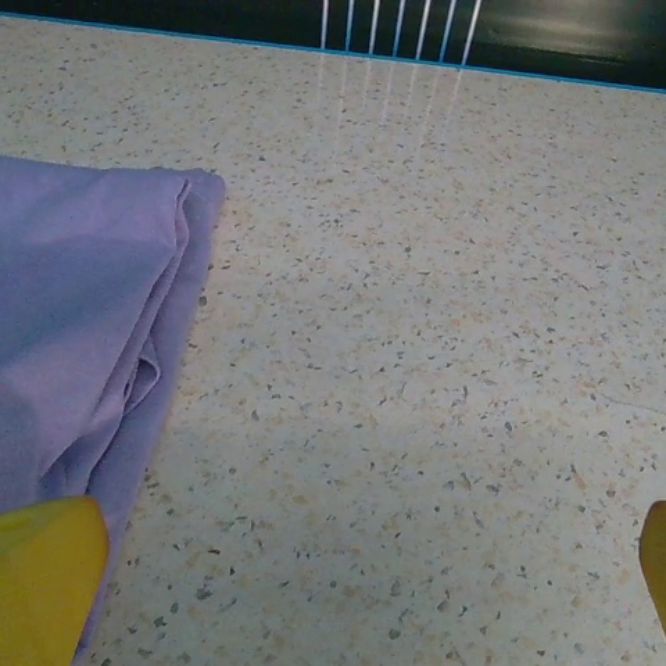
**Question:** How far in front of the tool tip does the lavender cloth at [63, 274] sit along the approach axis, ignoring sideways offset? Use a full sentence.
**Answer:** The axial distance from the jaws to the lavender cloth is 11.9 cm.

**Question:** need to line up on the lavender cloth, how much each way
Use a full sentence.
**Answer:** Centering the claw on the lavender cloth means moving it 11.6 cm to the left and 0.1 cm up.

